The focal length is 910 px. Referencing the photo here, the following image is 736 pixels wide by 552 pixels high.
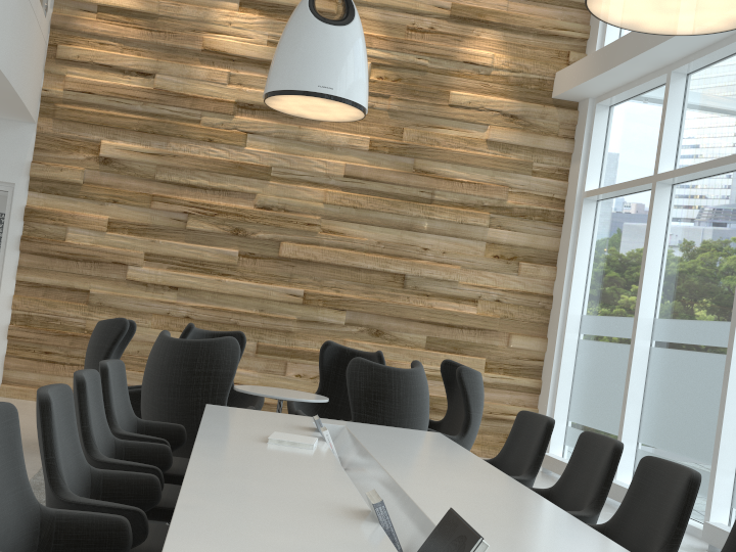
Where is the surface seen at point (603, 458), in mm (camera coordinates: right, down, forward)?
(1152, 894, 4439)

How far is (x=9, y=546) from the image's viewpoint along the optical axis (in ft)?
8.84

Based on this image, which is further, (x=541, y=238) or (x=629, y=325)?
(x=541, y=238)

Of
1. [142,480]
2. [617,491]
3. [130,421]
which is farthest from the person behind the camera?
[617,491]

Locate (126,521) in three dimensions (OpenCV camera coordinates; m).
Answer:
(-0.81, 0.82, 2.97)

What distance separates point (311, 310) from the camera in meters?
10.4

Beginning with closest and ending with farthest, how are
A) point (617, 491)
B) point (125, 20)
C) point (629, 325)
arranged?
1. point (617, 491)
2. point (629, 325)
3. point (125, 20)

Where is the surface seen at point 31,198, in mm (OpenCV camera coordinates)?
(-3795, -869, 10146)

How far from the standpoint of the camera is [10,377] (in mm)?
10039

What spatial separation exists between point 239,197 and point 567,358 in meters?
4.18

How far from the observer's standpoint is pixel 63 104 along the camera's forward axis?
33.5ft

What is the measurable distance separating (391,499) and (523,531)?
69cm

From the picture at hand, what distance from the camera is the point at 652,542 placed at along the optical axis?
3.62m

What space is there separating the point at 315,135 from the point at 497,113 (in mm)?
2145

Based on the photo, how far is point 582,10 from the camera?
429 inches

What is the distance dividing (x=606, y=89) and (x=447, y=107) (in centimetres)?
178

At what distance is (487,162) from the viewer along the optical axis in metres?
10.7

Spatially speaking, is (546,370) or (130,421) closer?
(130,421)

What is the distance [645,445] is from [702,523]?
1.19m

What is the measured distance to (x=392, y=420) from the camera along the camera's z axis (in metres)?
6.16

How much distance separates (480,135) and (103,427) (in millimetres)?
7290

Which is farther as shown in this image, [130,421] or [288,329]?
[288,329]

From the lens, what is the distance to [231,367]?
6122mm
